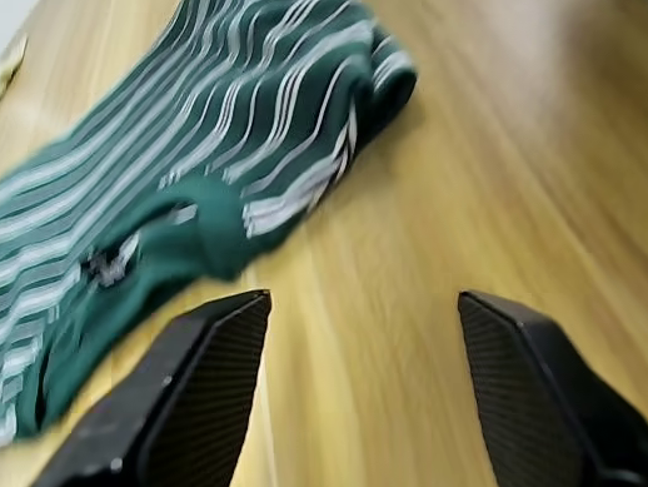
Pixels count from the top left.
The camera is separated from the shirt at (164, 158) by 0.23 m.
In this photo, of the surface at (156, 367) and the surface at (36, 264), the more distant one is the surface at (36, 264).
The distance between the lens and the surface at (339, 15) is 0.18 m.
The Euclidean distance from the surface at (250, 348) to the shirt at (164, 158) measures 0.18 m.
